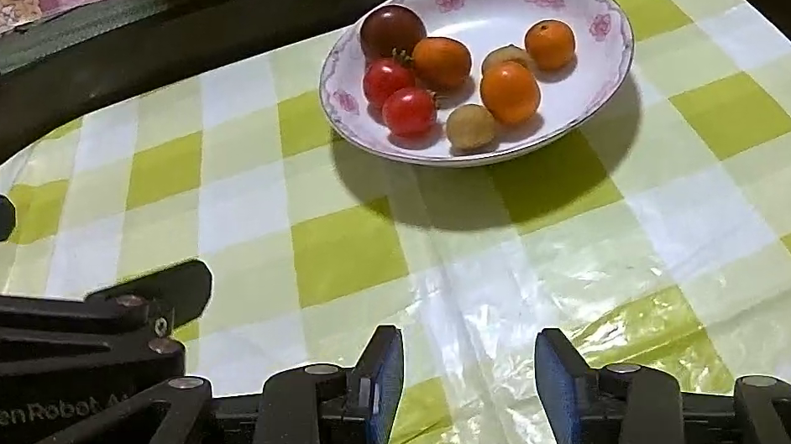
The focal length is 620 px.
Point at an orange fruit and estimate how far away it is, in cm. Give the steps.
Location: (510, 94)
Edges: (490, 69), (531, 117)
Apparent span = √((531 − 490)² + (117 − 69)²) = 63 px
True span ≈ 3.4 cm
Depth = focal length × true span ÷ apparent span = 620 × 3.4 ÷ 63 = 33.5 cm
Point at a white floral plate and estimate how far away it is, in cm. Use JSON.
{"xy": [487, 10], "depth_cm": 41.6}
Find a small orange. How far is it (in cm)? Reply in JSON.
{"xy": [552, 44], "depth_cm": 35.9}
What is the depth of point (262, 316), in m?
0.294
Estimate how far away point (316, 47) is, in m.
0.434
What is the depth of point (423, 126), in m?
0.341
